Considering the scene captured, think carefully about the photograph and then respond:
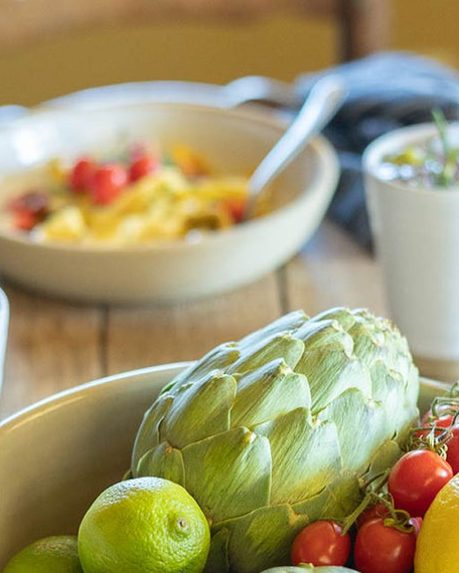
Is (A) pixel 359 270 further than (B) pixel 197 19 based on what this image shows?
No

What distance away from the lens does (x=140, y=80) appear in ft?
9.16

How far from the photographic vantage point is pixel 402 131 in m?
1.09

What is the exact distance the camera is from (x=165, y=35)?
273cm

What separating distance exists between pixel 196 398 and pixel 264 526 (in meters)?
0.07

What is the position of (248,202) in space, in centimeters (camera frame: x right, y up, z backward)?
(2, 7, -117)

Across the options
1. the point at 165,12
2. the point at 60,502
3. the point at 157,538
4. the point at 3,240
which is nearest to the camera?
the point at 157,538

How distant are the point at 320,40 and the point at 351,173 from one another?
157 centimetres

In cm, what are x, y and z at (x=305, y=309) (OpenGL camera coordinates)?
(6, -2, -107)

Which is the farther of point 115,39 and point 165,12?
point 115,39

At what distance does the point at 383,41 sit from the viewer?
5.62 feet

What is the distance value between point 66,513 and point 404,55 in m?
0.91

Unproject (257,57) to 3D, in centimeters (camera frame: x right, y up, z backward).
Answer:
(6, 47, -275)

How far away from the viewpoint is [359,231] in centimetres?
119

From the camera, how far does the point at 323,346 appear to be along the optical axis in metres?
0.63

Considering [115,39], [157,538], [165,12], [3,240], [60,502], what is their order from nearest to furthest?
[157,538], [60,502], [3,240], [165,12], [115,39]

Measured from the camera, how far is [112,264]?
3.42 feet

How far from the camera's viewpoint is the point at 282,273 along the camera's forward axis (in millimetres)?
1136

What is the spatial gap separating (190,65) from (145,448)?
2200mm

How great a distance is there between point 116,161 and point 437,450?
2.22 ft

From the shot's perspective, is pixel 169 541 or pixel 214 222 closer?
pixel 169 541

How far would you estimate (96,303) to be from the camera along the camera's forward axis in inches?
42.9

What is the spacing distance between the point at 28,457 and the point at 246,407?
144mm
